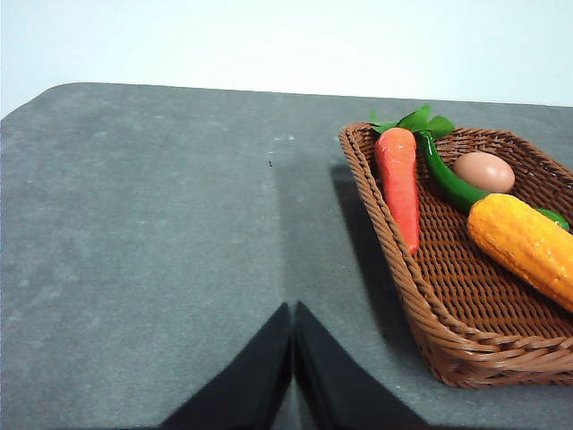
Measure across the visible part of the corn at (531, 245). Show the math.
Real span: about 4.6 cm
Edges: (513, 271), (550, 220)
Apparent span = sqrt((550 - 513)^2 + (271 - 220)^2) = 63 px
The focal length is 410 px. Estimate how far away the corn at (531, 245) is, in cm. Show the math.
Distance from the camera = focal length * real span / apparent span = 410 * 4.6 / 63 = 29.9 cm
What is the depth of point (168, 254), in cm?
32.9
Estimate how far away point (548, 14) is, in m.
0.676
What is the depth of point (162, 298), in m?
0.289
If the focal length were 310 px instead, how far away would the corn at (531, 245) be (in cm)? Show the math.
Distance from the camera = focal length * real span / apparent span = 310 * 4.6 / 63 = 22.6 cm
